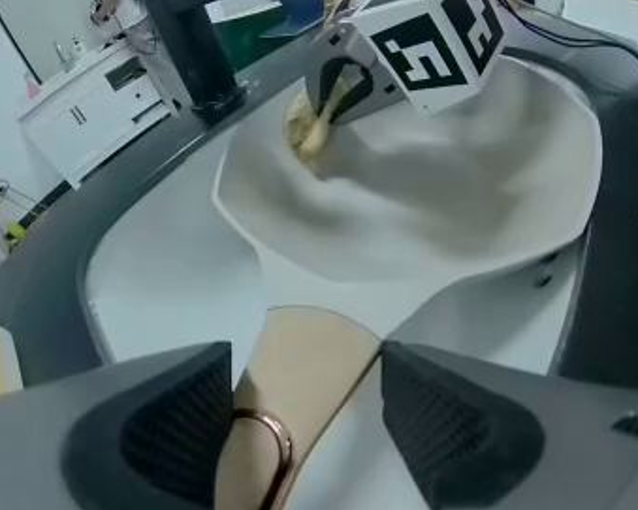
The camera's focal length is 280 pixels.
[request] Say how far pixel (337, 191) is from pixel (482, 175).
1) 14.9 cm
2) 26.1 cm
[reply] 1
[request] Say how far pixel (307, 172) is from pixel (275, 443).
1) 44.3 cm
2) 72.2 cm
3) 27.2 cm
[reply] 3
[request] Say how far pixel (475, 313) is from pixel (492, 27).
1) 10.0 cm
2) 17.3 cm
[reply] 2
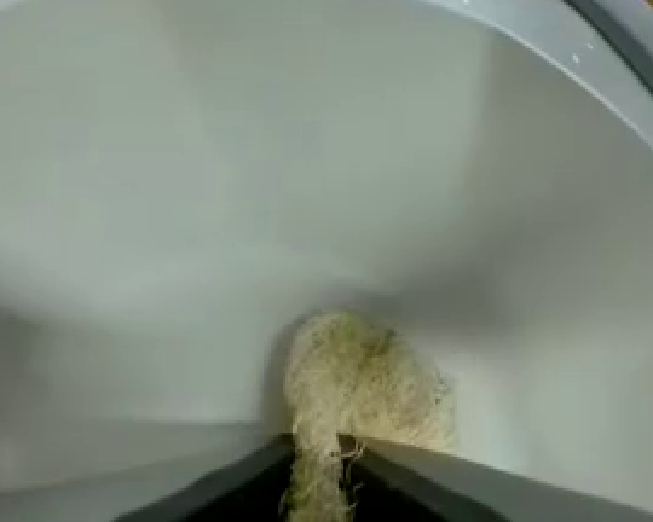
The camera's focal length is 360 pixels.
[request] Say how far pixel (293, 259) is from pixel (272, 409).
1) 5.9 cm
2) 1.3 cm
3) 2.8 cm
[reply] 1
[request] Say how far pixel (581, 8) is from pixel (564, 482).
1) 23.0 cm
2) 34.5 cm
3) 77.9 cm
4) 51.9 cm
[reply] 1
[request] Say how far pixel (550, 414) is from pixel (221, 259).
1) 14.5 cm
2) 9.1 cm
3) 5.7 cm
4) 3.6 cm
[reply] 1
